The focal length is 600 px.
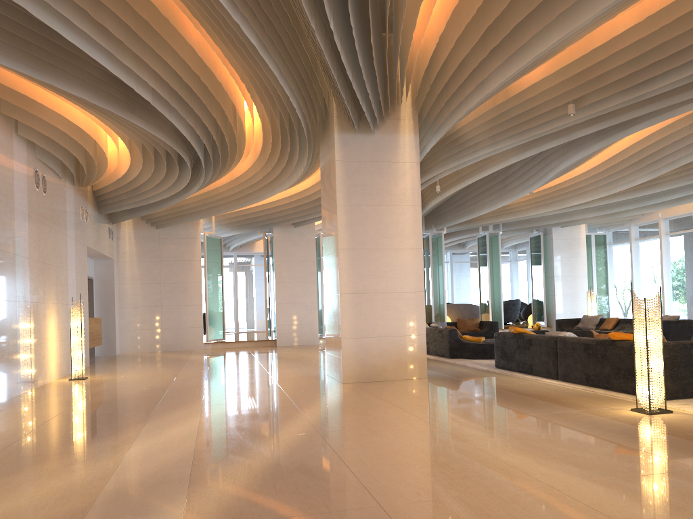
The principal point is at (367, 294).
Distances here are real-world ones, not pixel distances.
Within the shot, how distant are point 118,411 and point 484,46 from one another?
5.57m

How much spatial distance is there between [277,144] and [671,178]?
28.6 ft

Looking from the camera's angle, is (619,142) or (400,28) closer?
(400,28)

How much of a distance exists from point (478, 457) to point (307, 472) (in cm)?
117

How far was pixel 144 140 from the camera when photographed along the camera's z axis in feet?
31.2

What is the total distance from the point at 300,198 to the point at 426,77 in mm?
7910

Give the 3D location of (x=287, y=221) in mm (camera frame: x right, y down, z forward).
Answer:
(-2270, -2048, 17025)

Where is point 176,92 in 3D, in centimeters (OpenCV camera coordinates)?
(-237, -251, 747)

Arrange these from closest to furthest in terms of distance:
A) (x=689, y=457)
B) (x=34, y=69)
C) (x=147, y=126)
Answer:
(x=689, y=457) < (x=34, y=69) < (x=147, y=126)

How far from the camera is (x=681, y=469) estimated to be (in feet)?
11.9

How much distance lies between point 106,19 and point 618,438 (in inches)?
222

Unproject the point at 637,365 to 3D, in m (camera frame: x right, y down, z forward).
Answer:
(2.51, 0.66, 5.57)

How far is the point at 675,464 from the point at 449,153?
303 inches

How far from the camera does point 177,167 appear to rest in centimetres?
1089

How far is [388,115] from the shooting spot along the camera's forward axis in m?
8.62

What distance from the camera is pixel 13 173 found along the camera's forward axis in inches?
328

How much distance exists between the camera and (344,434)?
495 cm

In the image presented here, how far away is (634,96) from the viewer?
7311mm

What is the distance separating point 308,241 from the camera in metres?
18.0

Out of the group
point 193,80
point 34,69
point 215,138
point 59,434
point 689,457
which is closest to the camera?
point 689,457

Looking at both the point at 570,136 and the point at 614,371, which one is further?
the point at 570,136

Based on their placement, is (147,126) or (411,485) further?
(147,126)

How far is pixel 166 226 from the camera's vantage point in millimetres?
16785
